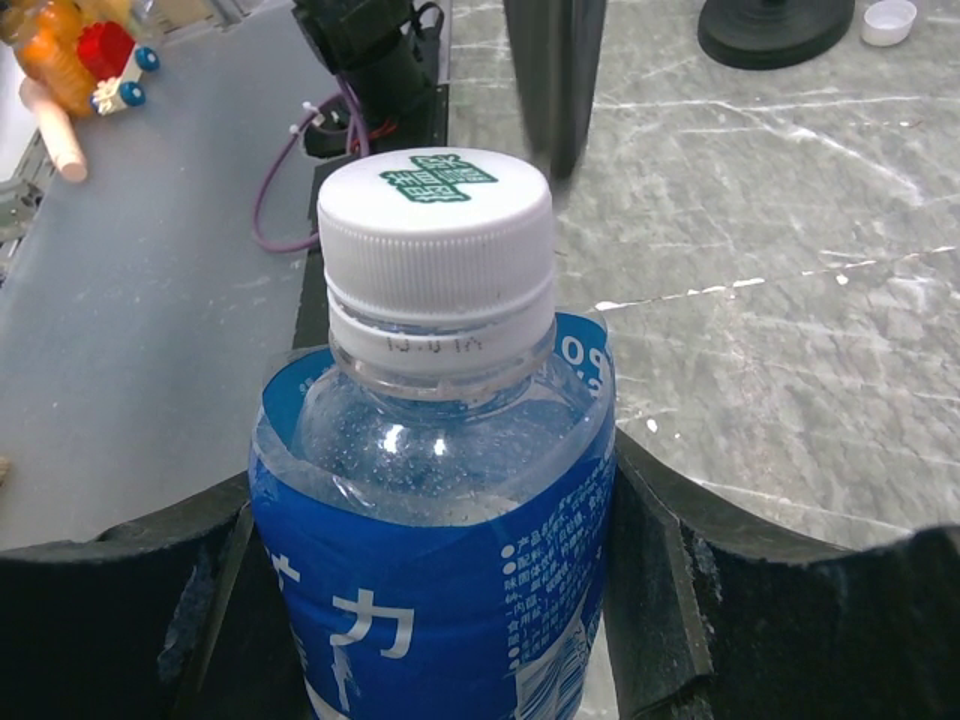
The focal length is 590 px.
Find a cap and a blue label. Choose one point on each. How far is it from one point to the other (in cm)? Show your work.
Cap: pixel (438, 233), depth ≈ 6.4 cm
Blue label: pixel (465, 623), depth ≈ 7.7 cm
Difference in the image plane ≈ 4.8 cm
Depth difference = 7.7 − 6.4 = 1.3 cm
Straight-line distance = √(difference in the image plane² + depth difference²) = √(4.8² + 1.3²) = 5.0 cm
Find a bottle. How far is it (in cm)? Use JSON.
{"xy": [431, 501], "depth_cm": 7.3}
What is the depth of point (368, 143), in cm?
52.2
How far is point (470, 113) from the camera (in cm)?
51.7
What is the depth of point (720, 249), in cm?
37.9
